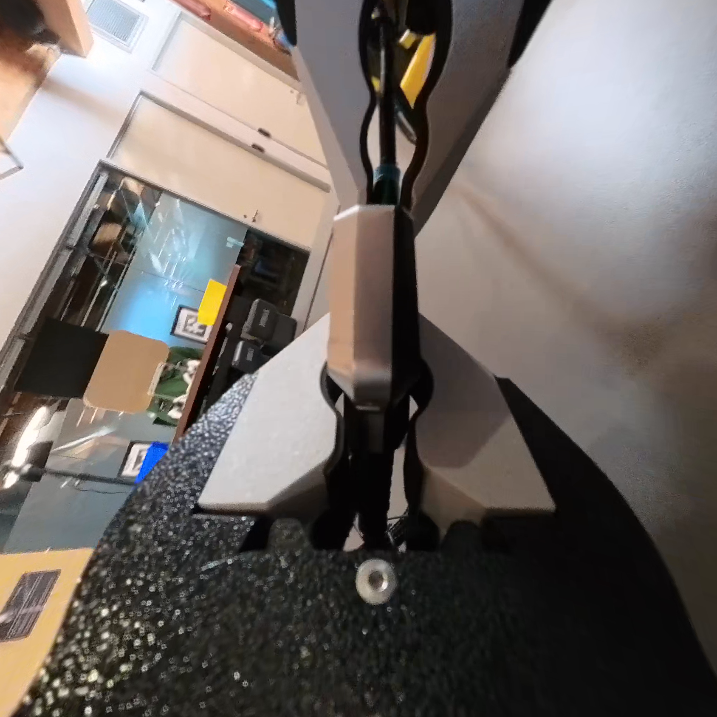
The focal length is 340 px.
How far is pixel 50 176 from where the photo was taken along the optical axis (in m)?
3.317

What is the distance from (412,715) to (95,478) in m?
1.783

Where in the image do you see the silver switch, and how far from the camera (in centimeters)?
(360, 302), 6.5 centimeters

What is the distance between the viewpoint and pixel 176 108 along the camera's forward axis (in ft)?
12.483

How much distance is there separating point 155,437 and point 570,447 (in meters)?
4.126

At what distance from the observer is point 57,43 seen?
332.1 cm

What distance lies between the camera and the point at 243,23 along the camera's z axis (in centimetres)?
282.2

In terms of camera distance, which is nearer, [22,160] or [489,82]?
[489,82]

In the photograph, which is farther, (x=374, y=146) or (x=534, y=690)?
(x=374, y=146)

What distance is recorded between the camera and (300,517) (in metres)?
0.071

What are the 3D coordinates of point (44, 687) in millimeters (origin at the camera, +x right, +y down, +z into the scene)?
(-39, 41, 47)

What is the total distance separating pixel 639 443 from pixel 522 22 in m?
0.130

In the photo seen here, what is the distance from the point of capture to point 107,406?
152.6cm

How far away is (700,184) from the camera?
10.8cm

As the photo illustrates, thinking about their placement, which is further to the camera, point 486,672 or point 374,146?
point 374,146

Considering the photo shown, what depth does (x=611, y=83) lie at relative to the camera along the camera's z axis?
0.499 feet

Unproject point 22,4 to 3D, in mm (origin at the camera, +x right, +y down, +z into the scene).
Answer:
(-2968, -3147, 3017)

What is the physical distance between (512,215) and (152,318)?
410.7 centimetres
